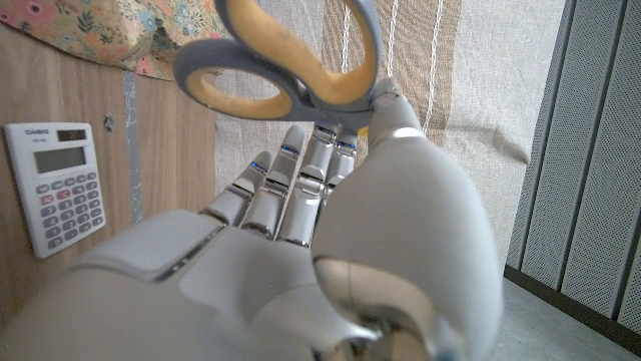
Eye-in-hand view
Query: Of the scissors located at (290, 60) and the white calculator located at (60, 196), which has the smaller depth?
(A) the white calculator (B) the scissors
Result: (B) the scissors
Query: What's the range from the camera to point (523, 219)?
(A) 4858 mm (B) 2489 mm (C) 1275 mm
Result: (C) 1275 mm
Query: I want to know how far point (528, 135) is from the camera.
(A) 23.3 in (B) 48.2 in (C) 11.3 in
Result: (A) 23.3 in
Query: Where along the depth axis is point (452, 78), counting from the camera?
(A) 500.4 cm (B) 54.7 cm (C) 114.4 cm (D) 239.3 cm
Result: (B) 54.7 cm
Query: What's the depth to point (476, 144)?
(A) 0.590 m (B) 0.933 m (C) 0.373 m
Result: (A) 0.590 m
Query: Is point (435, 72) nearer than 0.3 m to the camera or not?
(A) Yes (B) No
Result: (B) No
